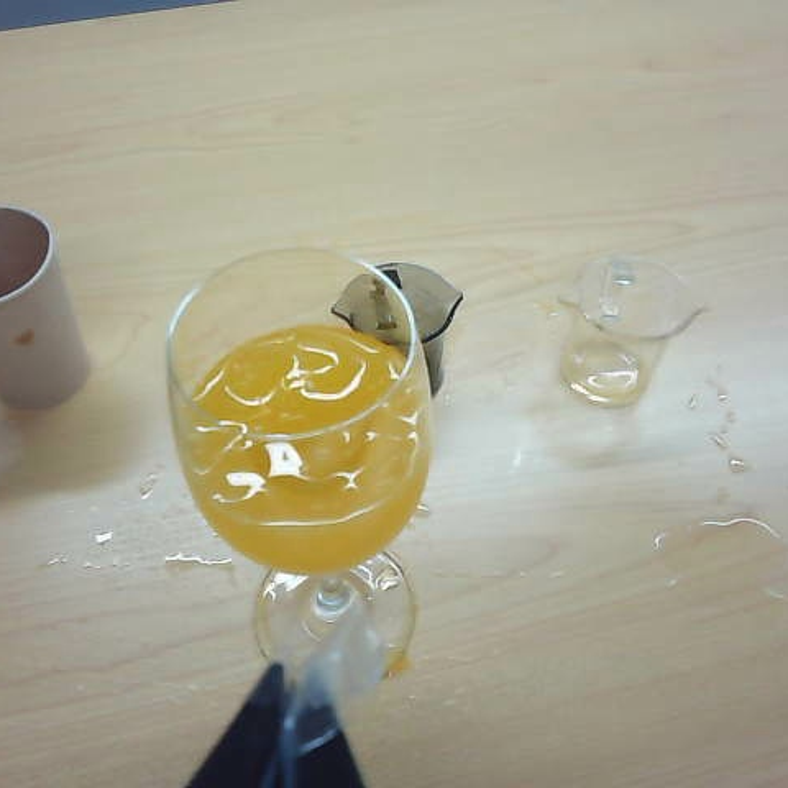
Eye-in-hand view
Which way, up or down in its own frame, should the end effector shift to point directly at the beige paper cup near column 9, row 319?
Move the gripper down.
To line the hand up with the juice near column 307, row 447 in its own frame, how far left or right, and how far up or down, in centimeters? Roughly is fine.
The gripper should go 1 cm left and 3 cm down.
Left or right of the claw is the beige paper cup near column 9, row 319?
I'd say left.
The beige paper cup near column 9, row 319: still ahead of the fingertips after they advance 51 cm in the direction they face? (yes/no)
No
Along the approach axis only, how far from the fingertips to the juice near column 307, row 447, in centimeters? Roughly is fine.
About 11 cm.
